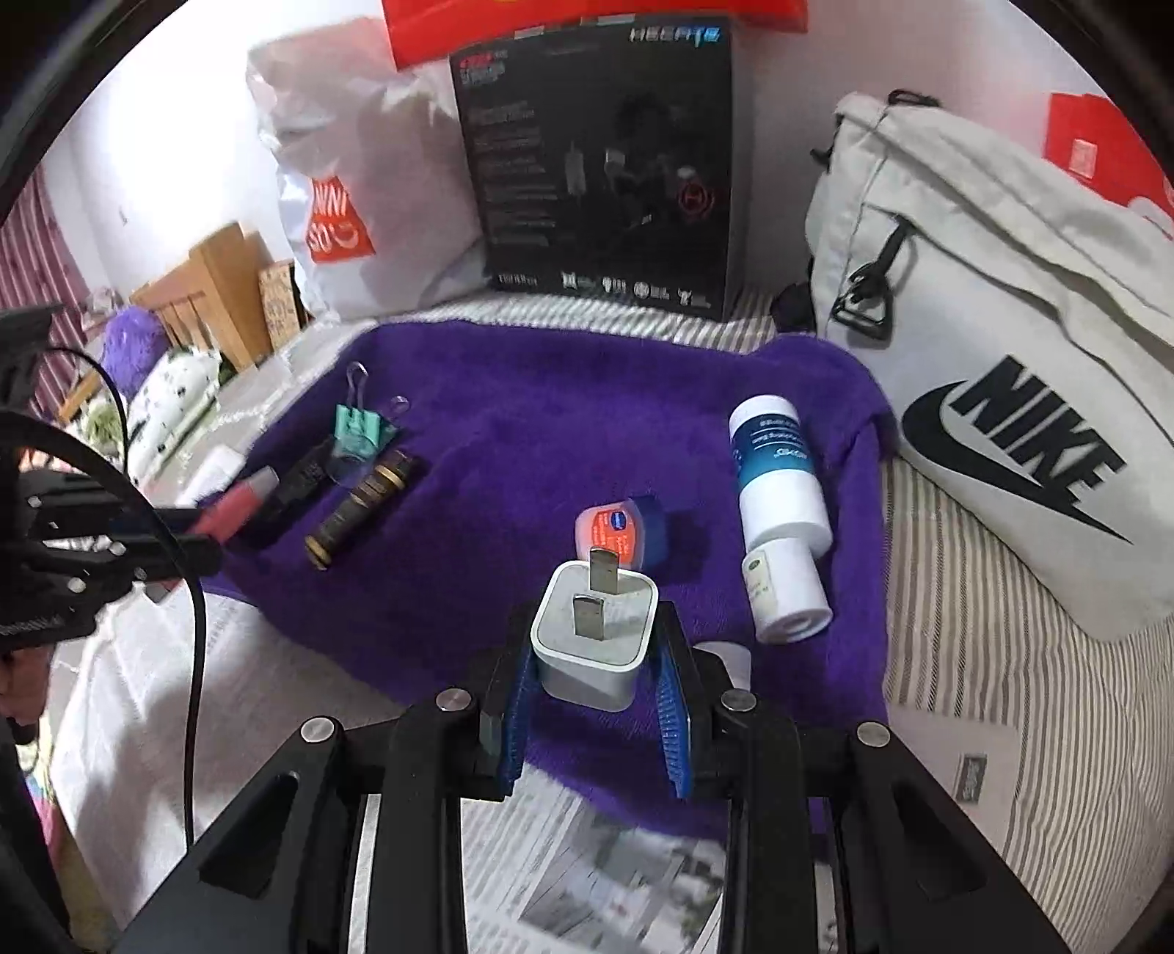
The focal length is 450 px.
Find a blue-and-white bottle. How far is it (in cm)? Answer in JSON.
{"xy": [778, 469], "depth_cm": 17.0}
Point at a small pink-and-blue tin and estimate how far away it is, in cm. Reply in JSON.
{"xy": [624, 531], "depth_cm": 17.4}
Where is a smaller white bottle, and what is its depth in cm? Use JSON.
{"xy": [786, 596], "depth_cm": 14.3}
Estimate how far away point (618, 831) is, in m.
0.13
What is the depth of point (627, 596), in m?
0.11
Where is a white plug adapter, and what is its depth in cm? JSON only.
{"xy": [594, 635], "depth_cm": 9.9}
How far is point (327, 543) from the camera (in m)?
0.20
